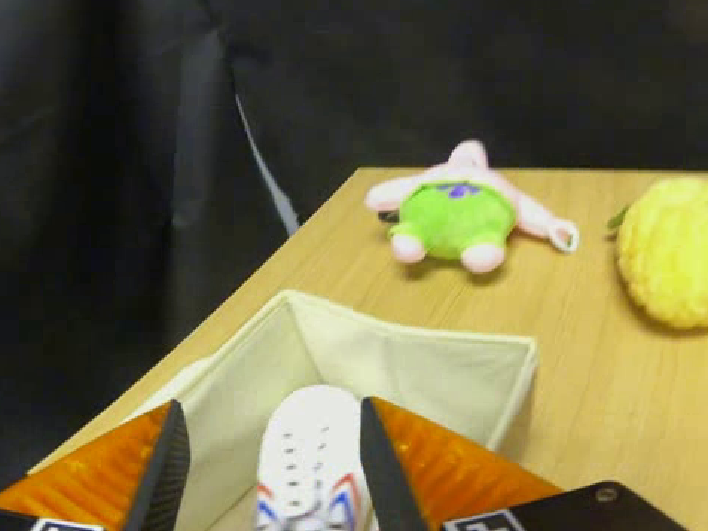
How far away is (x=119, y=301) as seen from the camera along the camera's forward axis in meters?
0.929

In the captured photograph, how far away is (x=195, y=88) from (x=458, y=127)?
1.878ft

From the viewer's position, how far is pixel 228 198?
1.095 metres

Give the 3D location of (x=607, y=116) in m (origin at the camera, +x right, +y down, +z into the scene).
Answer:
(0.438, -0.264, 0.708)

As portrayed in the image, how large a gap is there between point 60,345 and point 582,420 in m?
0.890

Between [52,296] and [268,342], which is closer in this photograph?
[268,342]

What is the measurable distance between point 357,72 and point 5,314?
2.861 feet

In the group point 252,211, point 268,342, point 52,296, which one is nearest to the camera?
point 268,342

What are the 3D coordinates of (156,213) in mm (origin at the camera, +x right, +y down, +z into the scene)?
(-417, -122, 973)

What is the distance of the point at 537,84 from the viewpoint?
73.6 centimetres

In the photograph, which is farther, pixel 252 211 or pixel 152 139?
pixel 252 211

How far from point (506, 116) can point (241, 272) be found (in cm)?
73.9

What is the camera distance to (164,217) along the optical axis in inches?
39.04

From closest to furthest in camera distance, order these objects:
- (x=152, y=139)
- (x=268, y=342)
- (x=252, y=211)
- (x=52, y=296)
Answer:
1. (x=268, y=342)
2. (x=52, y=296)
3. (x=152, y=139)
4. (x=252, y=211)

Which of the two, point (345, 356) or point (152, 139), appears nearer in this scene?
point (345, 356)

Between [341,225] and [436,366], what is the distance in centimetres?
49.0

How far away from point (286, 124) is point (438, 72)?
40.6cm

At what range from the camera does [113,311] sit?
919 millimetres

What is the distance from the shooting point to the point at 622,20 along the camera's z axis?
57.8 cm

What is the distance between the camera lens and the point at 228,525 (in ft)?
1.130

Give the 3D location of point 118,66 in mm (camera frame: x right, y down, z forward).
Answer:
(-467, -457, 823)

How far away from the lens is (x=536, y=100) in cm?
75.8

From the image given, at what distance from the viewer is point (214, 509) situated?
1.129 ft
